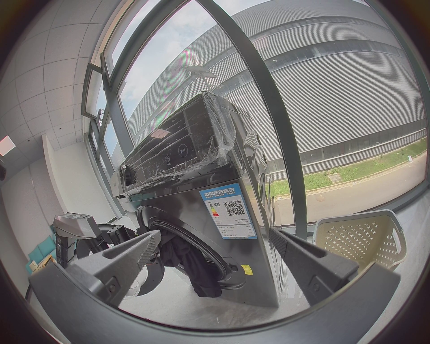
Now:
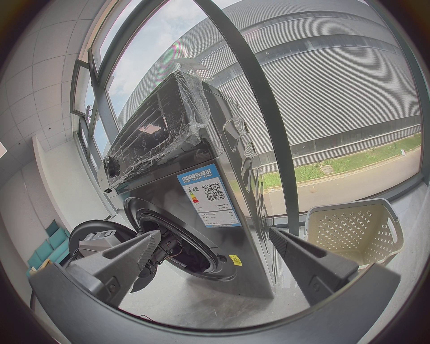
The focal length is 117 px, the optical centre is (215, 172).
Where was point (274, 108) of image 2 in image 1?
[285, 119]
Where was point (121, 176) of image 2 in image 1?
[138, 186]
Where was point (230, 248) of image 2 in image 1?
[244, 257]
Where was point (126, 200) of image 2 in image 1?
[139, 207]
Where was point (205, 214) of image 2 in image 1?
[224, 227]
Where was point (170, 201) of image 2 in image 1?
[188, 213]
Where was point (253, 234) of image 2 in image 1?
[266, 244]
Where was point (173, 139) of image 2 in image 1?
[200, 159]
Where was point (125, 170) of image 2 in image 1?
[144, 180]
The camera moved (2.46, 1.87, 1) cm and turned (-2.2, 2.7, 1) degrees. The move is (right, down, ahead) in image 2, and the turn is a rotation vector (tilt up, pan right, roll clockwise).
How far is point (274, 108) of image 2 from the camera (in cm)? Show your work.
Match in image 1: (285, 119)
Lens distortion: too large to triangulate
Estimated depth ≈ 36.0 cm
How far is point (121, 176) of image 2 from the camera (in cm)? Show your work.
Match in image 1: (138, 186)
Lens distortion: too large to triangulate
Estimated depth ≈ 22.6 cm
